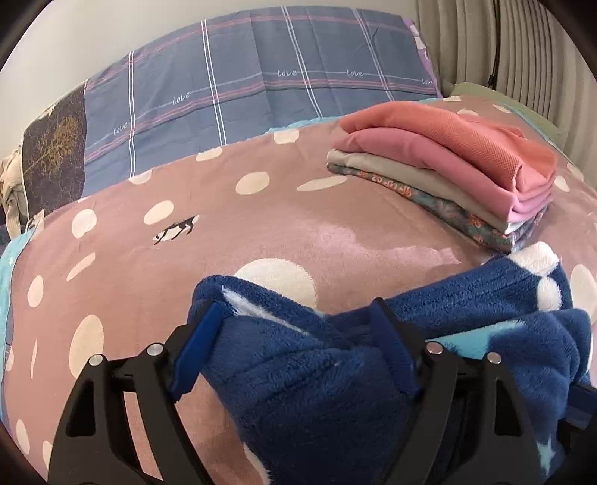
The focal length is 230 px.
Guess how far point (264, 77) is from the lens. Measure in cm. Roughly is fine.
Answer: 58 centimeters
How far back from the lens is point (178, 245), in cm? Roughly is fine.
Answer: 22 centimeters
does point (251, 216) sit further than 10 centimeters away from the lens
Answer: yes
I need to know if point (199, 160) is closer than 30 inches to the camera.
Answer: yes
